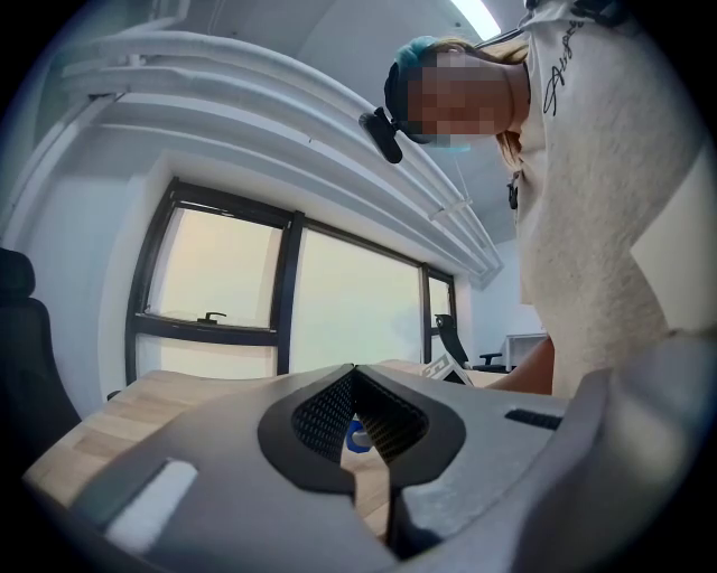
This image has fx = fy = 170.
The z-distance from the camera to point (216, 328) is 0.780 metres.
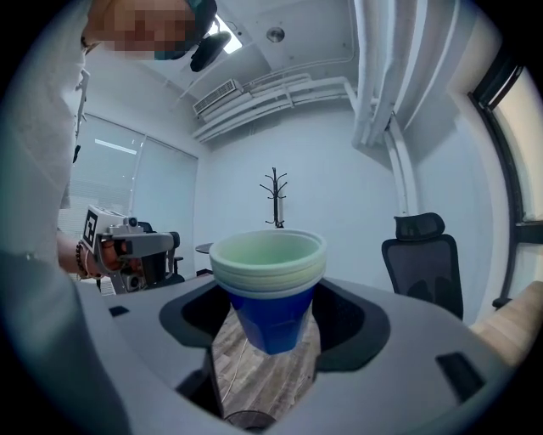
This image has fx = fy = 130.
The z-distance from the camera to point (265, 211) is 1.761 metres.
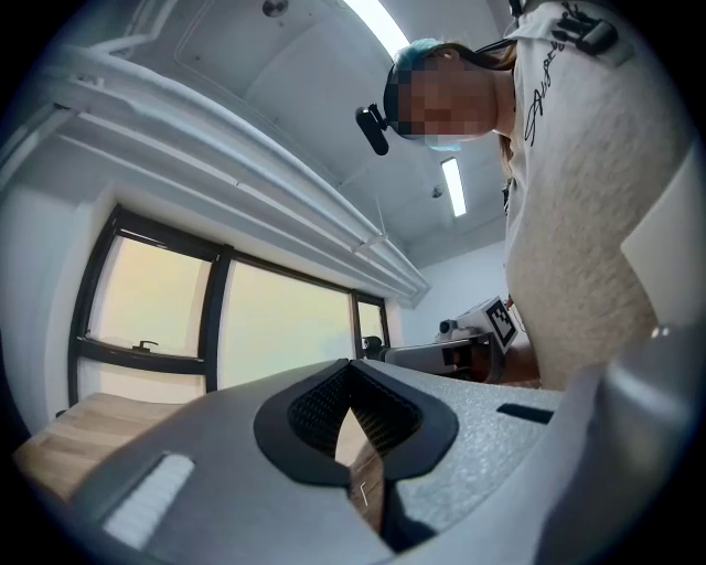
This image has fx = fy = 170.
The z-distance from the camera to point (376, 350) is 1.690 metres.
